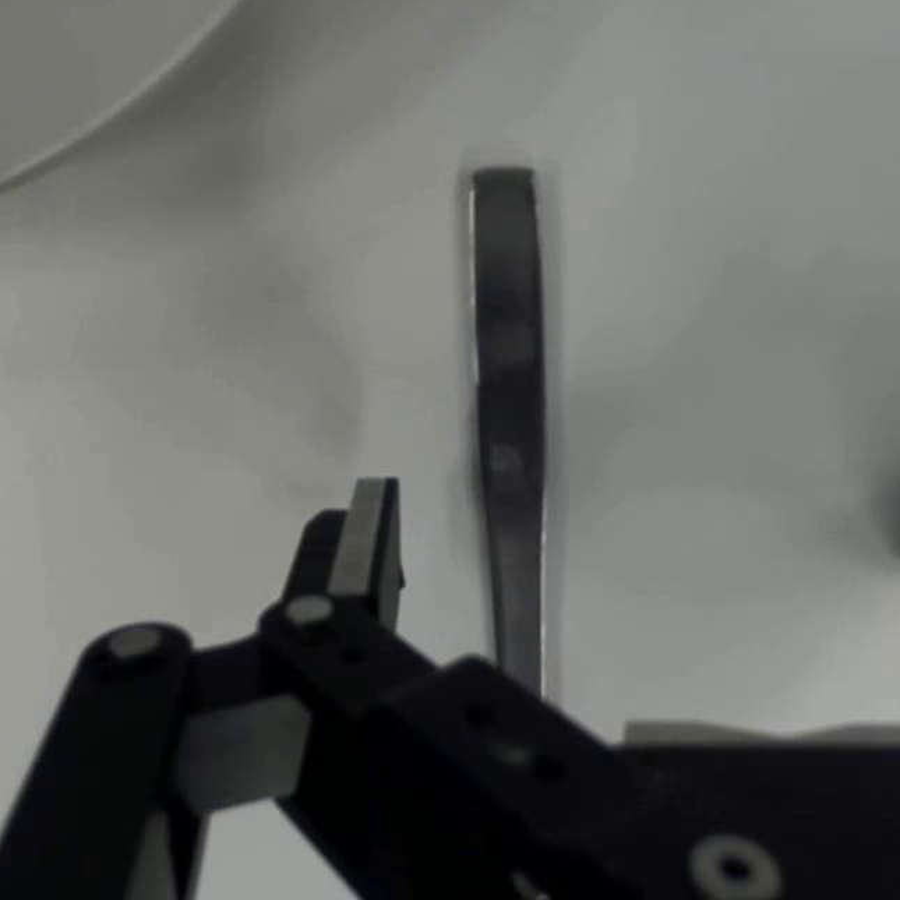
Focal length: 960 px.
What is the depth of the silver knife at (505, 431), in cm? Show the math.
Real size: about 1.1 cm
Edge pixels: (477, 432), (544, 430)
Apparent size = sqrt((544 - 477)^2 + (432 - 430)^2) = 67 px
Distance = focal length * real size / apparent size = 960 * 1.1 / 67 = 15.8 cm
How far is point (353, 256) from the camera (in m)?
0.153
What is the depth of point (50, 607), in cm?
19.2
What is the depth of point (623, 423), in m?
0.158
